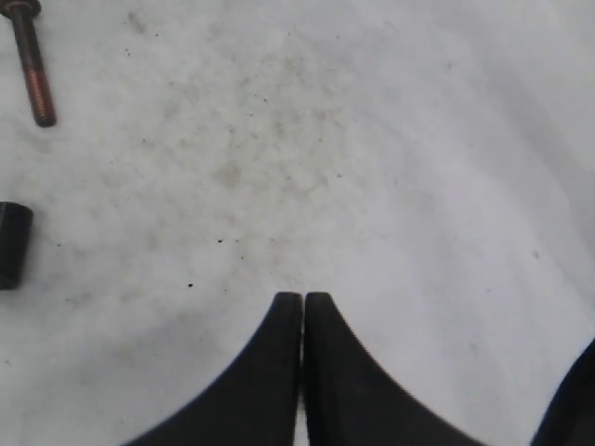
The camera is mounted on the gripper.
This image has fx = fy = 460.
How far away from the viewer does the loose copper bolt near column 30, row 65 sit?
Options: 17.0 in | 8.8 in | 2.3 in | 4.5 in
8.8 in
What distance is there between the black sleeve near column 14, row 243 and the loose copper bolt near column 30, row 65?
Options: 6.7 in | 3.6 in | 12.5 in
3.6 in
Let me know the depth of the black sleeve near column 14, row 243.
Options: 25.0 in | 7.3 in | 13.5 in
7.3 in
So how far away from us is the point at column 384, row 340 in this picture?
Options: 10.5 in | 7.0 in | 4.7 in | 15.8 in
10.5 in
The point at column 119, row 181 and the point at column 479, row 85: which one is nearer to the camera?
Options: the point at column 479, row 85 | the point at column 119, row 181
the point at column 119, row 181
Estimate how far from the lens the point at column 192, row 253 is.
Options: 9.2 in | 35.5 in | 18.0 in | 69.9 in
9.2 in
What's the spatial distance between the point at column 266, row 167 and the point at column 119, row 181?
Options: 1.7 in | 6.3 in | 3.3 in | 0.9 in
3.3 in
